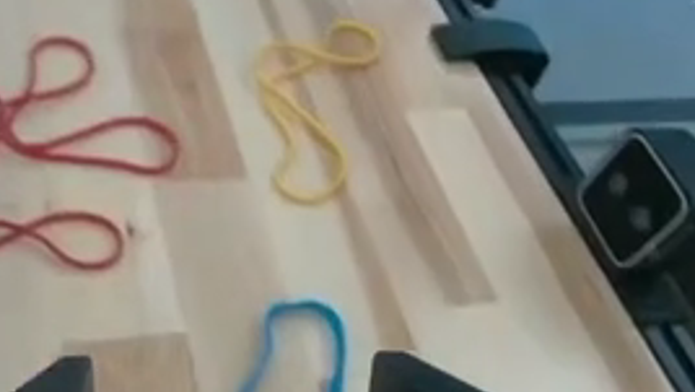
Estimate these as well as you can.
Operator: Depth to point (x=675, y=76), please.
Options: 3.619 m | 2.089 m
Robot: 2.089 m
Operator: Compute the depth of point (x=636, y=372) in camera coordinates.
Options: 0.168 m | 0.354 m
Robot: 0.354 m
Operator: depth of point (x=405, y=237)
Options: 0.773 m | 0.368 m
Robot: 0.368 m
